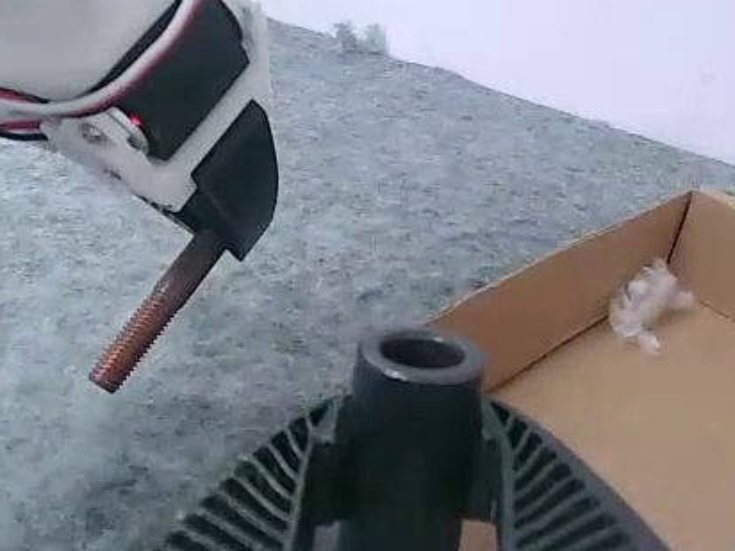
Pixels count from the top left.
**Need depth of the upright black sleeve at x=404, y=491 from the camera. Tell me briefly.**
Roughly 11.2 cm from the viewpoint.

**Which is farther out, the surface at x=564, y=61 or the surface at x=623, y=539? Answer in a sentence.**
My answer is the surface at x=564, y=61.

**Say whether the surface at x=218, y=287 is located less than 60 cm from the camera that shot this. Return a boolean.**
True

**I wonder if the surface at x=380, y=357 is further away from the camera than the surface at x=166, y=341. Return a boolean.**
False

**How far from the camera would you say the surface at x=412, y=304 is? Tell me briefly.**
Close to 27.4 cm.

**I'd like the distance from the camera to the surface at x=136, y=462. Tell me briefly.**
21.0 cm.

